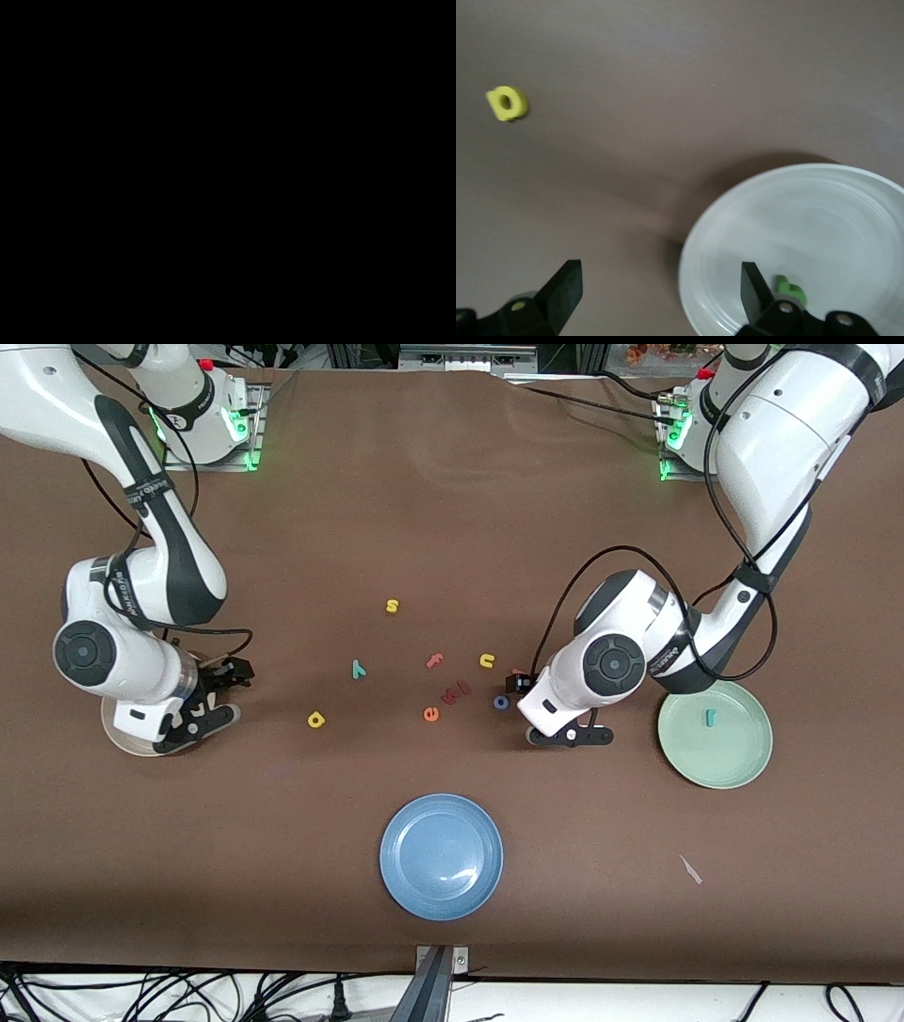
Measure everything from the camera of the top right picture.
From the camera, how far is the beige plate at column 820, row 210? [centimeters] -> 21.4 centimeters
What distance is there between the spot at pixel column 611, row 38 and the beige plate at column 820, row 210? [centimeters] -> 20.8 centimeters
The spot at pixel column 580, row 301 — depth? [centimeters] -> 26.6 centimeters
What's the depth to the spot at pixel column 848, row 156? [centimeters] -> 20.4 centimeters
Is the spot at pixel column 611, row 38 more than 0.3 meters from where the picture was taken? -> No
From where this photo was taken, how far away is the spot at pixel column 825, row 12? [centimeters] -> 18.1 centimeters
